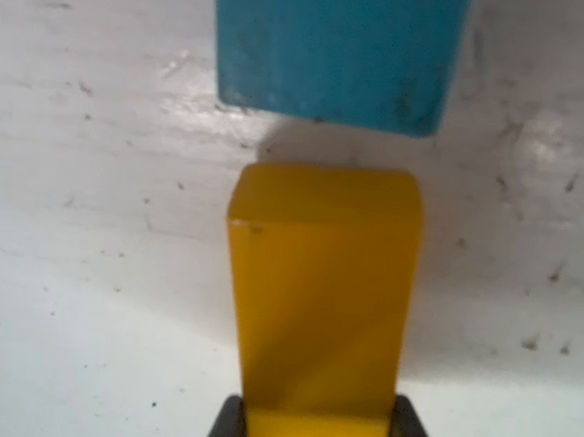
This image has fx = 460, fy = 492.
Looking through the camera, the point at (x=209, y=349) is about 5 inches away.
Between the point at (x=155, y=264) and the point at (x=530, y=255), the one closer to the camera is the point at (x=530, y=255).
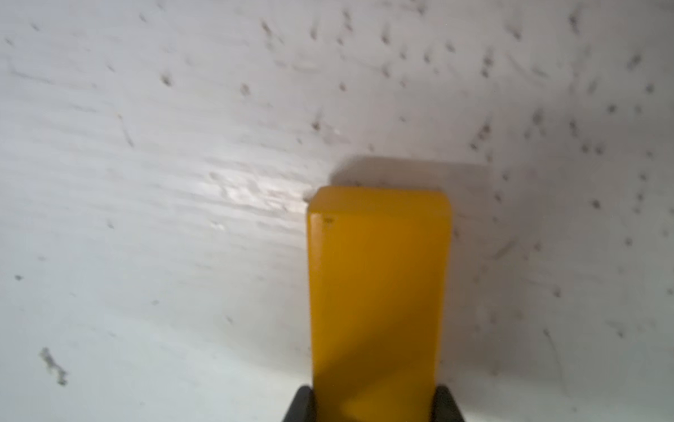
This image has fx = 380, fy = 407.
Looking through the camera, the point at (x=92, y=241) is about 4 inches away.
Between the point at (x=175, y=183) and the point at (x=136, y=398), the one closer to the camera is the point at (x=175, y=183).
